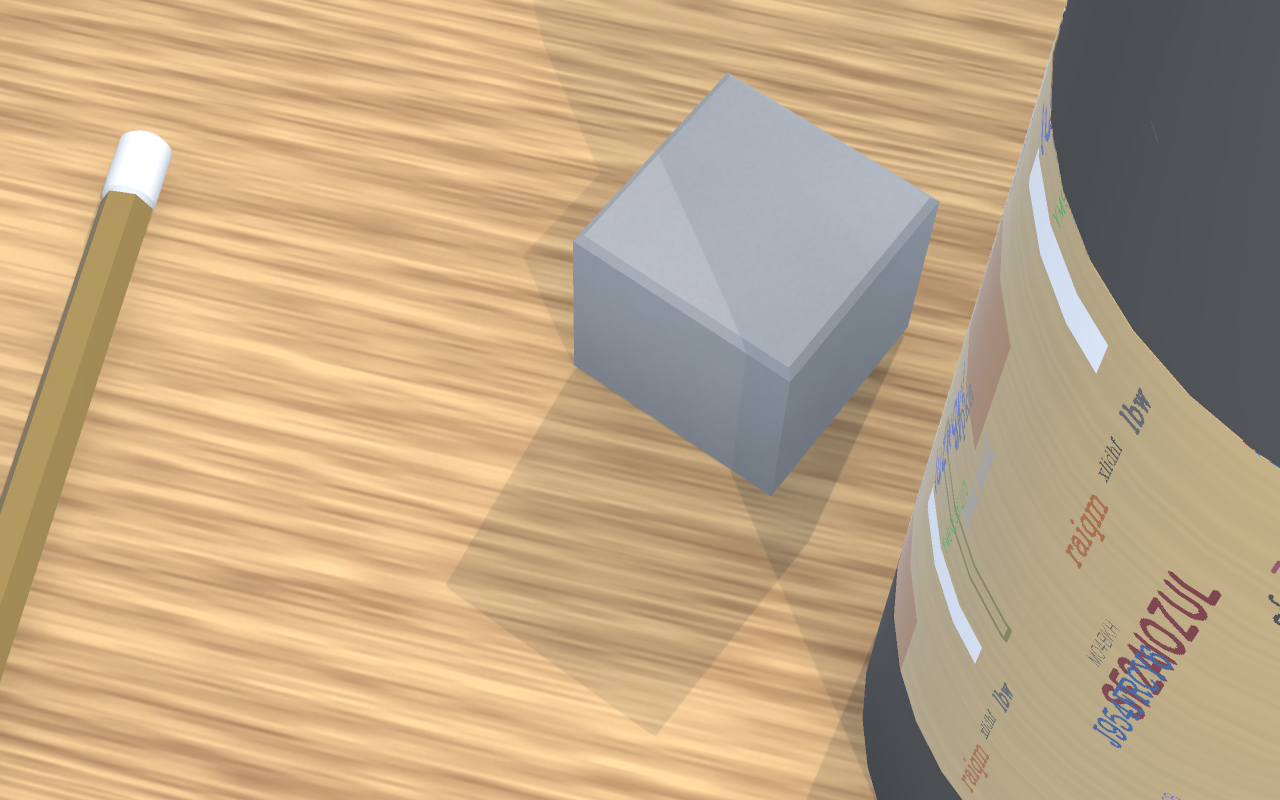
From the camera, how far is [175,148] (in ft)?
1.25

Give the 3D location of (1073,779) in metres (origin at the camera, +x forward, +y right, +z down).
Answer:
(0.253, 0.051, 0.044)

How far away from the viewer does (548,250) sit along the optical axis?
373 millimetres

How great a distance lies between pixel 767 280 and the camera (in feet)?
1.06

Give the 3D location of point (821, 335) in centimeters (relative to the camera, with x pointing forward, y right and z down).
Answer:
(32.0, 2.7, -1.0)

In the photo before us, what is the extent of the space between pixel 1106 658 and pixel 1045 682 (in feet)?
0.05

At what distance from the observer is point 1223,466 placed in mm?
186

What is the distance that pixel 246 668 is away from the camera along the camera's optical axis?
1.100 feet

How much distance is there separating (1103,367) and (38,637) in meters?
0.20

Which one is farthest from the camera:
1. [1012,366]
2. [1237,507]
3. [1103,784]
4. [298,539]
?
[298,539]

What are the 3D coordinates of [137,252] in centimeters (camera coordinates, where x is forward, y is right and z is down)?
(36.6, -8.5, -2.5)

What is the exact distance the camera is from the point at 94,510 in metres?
0.35

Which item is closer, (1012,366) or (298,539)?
(1012,366)

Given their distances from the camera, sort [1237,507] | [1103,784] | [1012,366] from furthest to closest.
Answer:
[1103,784] > [1012,366] > [1237,507]

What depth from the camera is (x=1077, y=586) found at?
0.728 feet

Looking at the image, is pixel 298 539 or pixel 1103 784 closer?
pixel 1103 784

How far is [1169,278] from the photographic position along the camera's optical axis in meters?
0.18

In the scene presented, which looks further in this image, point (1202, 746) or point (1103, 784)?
point (1103, 784)

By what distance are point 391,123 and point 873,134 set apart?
86mm

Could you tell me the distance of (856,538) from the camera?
1.142 ft

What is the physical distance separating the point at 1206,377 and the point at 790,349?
14.0 cm

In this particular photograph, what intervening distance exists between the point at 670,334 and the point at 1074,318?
13.7cm

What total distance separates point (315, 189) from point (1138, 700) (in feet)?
0.65
